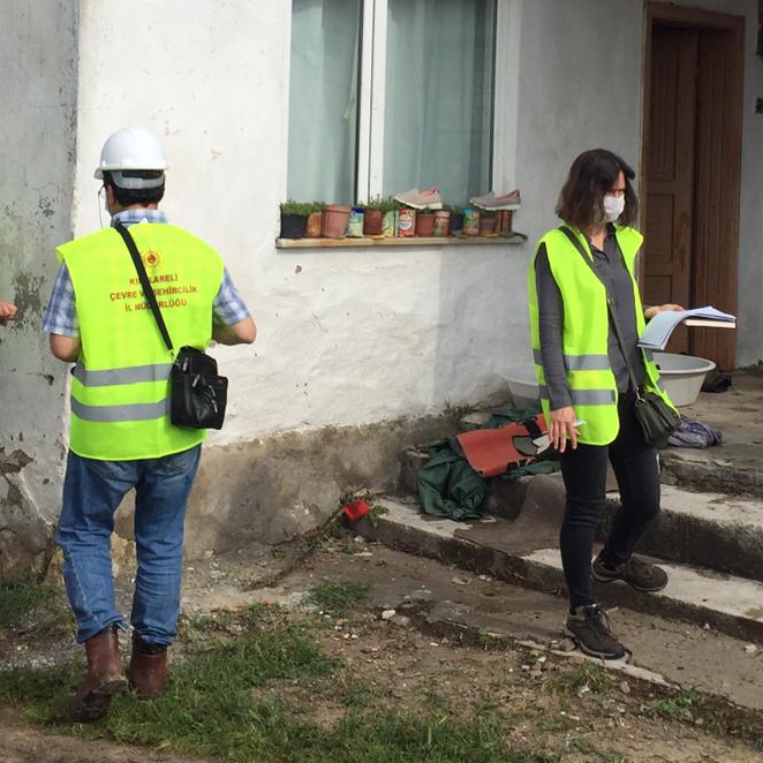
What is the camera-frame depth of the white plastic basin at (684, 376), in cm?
652.3
